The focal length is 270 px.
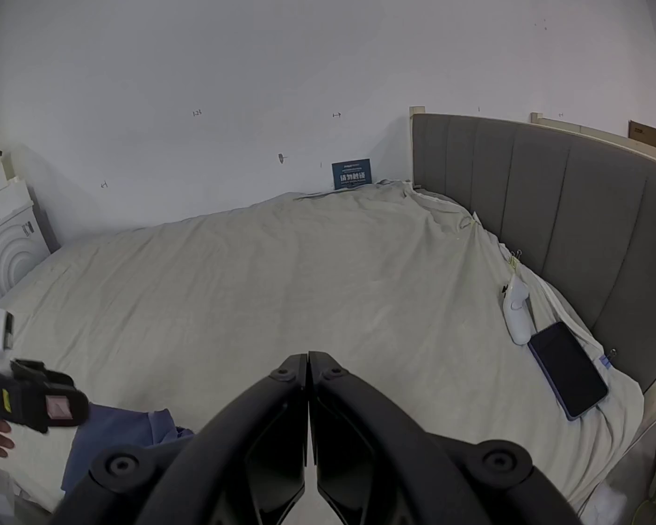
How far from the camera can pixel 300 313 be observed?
50.0cm

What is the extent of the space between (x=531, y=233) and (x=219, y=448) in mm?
608

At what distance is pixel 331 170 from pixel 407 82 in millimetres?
555

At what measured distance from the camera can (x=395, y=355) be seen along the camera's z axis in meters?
0.395

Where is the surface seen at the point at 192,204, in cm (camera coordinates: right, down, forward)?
(-66.2, -27.8, 116.2)

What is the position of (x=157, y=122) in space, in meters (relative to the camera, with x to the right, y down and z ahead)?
(-0.784, -0.635, 0.939)

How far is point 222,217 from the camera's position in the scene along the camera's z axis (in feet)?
3.409

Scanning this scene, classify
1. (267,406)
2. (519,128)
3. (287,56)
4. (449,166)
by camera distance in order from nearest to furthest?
(267,406) < (519,128) < (449,166) < (287,56)

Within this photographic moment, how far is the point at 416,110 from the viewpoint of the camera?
3.173 feet

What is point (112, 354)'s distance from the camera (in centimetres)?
41.6

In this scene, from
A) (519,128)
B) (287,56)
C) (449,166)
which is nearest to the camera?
(519,128)

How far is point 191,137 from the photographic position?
1005mm

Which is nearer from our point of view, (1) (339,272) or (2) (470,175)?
(1) (339,272)

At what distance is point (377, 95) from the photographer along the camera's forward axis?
3.306ft

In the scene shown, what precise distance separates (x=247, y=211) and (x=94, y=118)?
100.5 centimetres

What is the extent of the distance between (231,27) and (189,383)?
1274 mm

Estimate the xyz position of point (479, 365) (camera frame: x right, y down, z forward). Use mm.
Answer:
(230, 159, 345)

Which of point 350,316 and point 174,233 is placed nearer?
point 350,316

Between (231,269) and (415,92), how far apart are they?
1.085 m

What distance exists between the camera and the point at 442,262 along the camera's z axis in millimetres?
553

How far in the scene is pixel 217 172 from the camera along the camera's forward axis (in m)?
1.106

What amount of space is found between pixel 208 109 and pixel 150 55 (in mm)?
423
